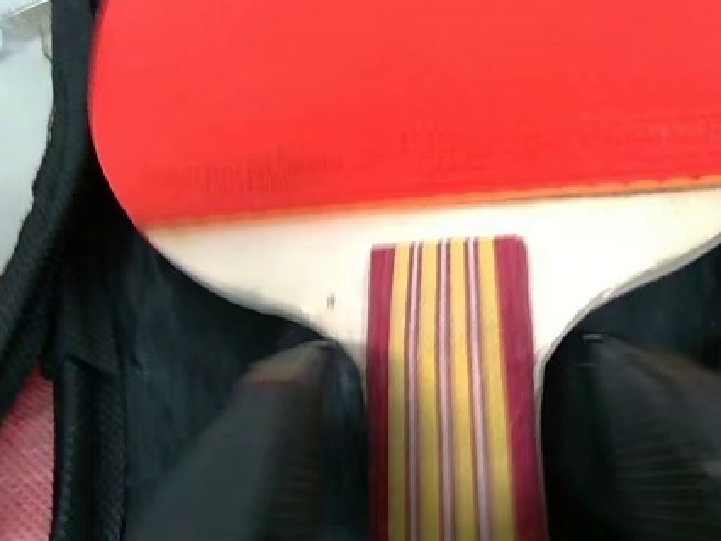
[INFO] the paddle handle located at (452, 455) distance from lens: 3.3 in
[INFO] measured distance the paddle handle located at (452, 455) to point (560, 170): 1.8 in
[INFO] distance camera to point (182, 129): 4.5 in
